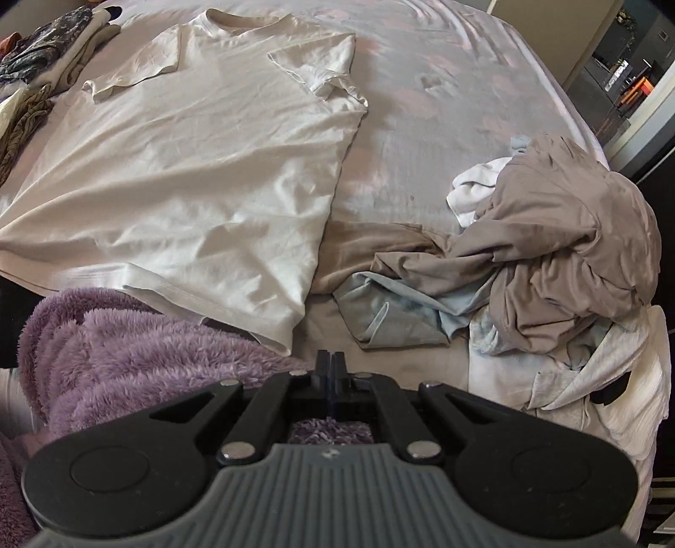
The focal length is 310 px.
**How far is the surface at <273, 65> from where the picture was taken (m)?**
0.416 m

**Quick one: the surface at <195, 263> or the surface at <142, 163>, which is farther out from the camera?**
the surface at <142, 163>

**Depth reading at the surface at <248, 248> (m)?**
0.289 m

**What distance is there between the surface at <142, 163> and the surface at <437, 65> (m)?**
0.535 m

**Work out which of the surface at <437, 65> and the surface at <249, 175> is closer to the camera.**
the surface at <249, 175>

**Find out if the surface at <183, 108> is farther than 0.3 m from the camera
Return a boolean.**
true

